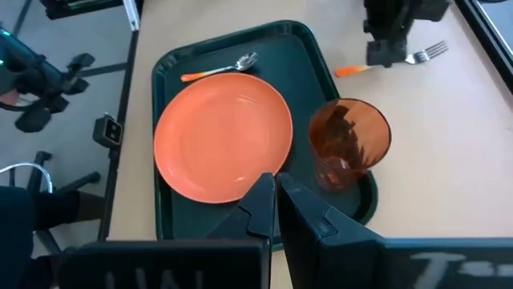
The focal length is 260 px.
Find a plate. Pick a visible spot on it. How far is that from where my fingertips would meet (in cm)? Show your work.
Where the fingertips would meet: at (280, 189), depth ≈ 10.9 cm
Plate: at (223, 140), depth ≈ 48.3 cm
Forward = object depth - fingertip depth = 48.3 - 10.9 = 37.4 cm
Right of the fingertips ≈ -7.1 cm
Down from the fingertips ≈ -2.8 cm
Total distance = sqrt(forward^2 + right^2 + down^2) = sqrt(37.4^2 + (-7.1)^2 + (-2.8)^2) = 38.2 cm
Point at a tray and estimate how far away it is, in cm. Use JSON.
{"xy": [291, 67], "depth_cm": 54.1}
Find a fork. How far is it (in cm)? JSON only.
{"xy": [415, 59], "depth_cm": 50.1}
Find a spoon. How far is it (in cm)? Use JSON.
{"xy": [246, 60], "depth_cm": 56.0}
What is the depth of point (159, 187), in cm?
45.2
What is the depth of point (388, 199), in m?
0.405
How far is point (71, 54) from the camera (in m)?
1.818
